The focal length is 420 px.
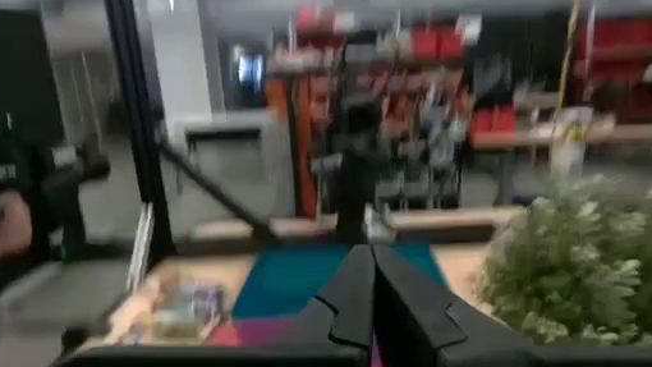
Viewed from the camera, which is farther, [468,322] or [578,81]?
[578,81]

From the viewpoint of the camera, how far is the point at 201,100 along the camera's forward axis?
4.140m

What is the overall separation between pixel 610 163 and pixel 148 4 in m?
4.074

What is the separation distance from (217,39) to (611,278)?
414.7 cm

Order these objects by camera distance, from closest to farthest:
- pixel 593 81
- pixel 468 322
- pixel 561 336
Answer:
pixel 468 322
pixel 561 336
pixel 593 81

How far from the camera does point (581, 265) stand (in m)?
0.290

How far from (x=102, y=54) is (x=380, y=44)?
3150mm

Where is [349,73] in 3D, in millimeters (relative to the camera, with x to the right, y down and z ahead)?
(134, -621, 2356)

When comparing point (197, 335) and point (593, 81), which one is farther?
point (593, 81)

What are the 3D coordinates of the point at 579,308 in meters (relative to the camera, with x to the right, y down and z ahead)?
(0.178, 0.088, 0.285)

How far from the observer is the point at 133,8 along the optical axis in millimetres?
693

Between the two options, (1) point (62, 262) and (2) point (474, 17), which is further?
(2) point (474, 17)

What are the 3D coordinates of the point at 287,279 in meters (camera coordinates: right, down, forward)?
(-0.060, 0.148, 0.638)

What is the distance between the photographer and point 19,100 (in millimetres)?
2526

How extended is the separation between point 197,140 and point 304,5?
5.138 ft

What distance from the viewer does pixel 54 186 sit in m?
0.805

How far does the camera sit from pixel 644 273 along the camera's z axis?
0.267 meters

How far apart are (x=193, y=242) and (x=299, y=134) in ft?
6.330

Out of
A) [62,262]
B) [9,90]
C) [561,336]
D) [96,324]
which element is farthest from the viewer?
[9,90]

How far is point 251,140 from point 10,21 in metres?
1.783

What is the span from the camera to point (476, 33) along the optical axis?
3.665m

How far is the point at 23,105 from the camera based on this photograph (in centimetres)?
255.6

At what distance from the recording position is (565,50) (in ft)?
11.706
